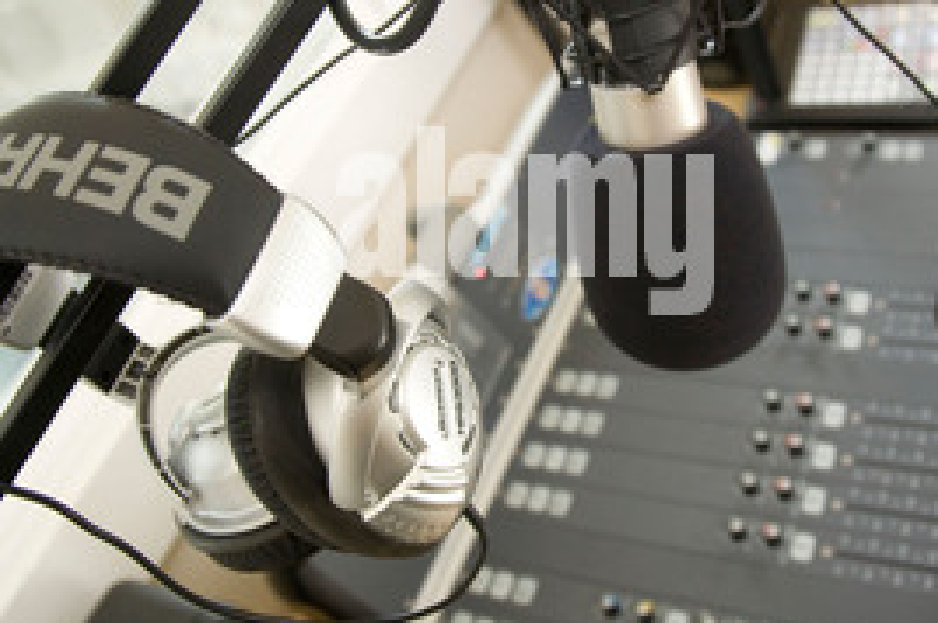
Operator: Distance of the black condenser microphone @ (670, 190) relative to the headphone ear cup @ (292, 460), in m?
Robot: about 0.190 m
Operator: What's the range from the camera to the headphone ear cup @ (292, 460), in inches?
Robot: about 20.8 in
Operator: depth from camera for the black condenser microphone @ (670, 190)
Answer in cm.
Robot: about 58.1 cm
